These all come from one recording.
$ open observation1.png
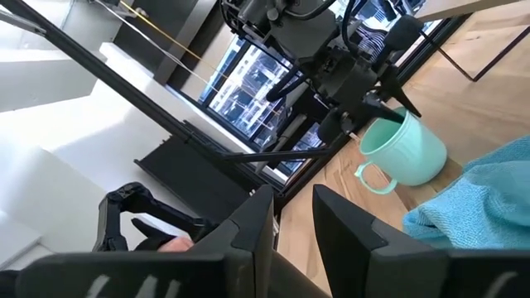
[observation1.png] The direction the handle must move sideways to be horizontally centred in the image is left.
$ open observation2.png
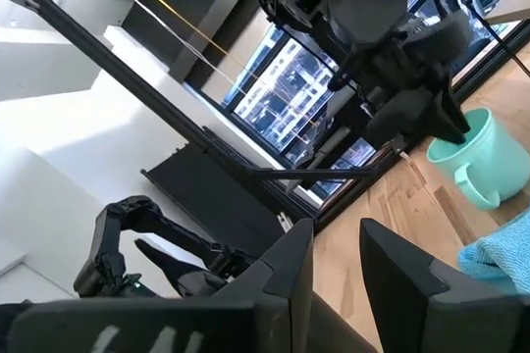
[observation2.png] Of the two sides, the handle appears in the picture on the right.
